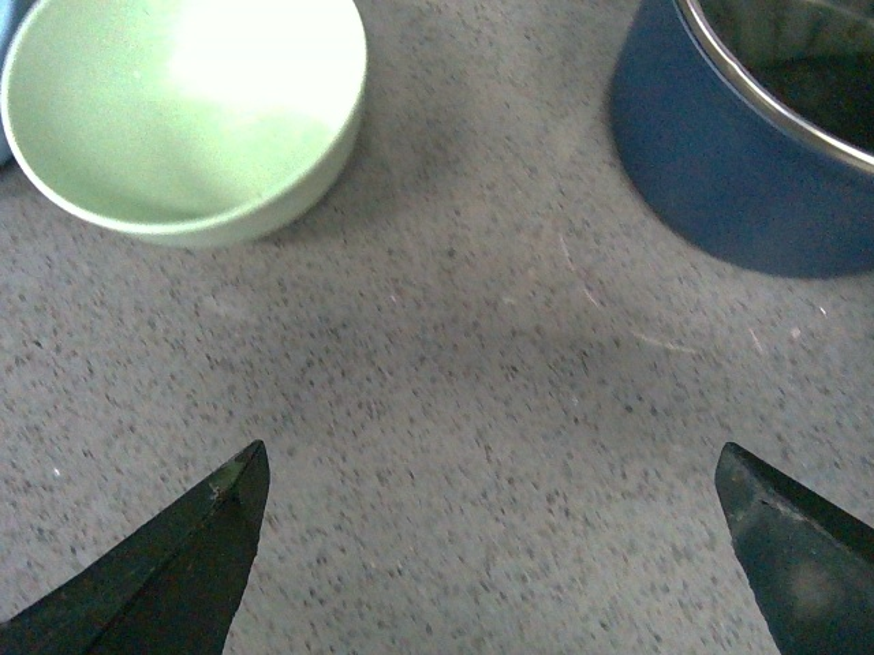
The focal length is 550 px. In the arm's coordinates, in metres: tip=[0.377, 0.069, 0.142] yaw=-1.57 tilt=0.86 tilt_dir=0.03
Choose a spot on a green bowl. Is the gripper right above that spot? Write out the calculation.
Green bowl: pixel (185, 115)
Spot straight below the gripper: (465, 491)
Offset right in the image ≈ -0.133 m
Offset up in the image ≈ 0.168 m
Image right, in the arm's axes = (cos(yaw), sin(yaw)) = (cos(-1.57), sin(-1.57)) = (0.001, -1.000)
Image up, in the arm's axes = (-sin(yaw), cos(yaw)) = (1.000, 0.001)
Move = offset right · image right + offset up · image up = -0.133 · (0.001, -1.000) + 0.168 · (1.000, 0.001) = (0.168, 0.133) m
Goal = tip + move = (0.377, 0.069) + (0.168, 0.133) = (0.545, 0.202) m
Length of the move = √(0.168² + 0.133²) = 0.214 m
Lined up (within 0.02 m)? 0.214 ≥ 0.02, so no
